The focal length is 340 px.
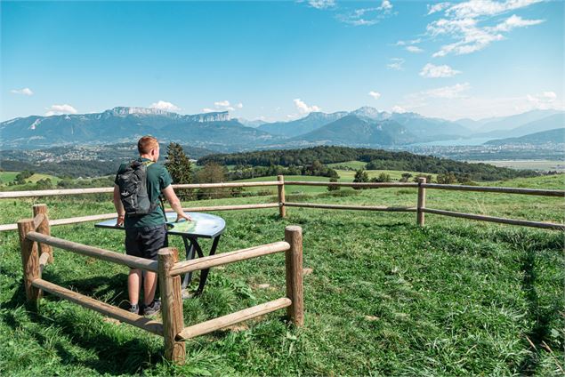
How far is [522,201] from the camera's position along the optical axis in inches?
580

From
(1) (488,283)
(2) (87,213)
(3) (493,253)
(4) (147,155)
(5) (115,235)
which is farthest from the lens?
(2) (87,213)

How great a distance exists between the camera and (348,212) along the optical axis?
1145cm

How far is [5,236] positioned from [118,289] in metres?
3.89

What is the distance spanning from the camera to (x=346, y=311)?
4062 mm

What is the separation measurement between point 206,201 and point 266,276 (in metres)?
16.2

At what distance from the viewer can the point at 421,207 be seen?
25.0 feet

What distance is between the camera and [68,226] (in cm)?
831

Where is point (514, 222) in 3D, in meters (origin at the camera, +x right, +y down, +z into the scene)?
(4.21, 0.62, 6.20)

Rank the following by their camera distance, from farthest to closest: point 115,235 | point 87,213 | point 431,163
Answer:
point 431,163 > point 87,213 > point 115,235

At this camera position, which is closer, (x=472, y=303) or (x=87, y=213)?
(x=472, y=303)

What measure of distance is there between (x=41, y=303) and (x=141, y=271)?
49.2 inches

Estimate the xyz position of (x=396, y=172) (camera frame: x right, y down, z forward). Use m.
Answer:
(21.92, -3.17, 65.81)

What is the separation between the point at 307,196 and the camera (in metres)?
23.1

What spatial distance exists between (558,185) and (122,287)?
836 inches

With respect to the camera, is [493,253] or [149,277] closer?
[149,277]

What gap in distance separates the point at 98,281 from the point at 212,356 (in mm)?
2554

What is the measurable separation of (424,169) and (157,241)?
76.3 metres

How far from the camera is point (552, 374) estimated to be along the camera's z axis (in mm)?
2848

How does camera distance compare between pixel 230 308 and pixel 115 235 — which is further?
pixel 115 235

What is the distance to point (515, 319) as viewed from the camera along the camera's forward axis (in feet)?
12.3

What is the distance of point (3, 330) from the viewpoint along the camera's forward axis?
3.33m

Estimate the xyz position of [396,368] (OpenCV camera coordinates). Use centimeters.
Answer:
(101, 159, 303)
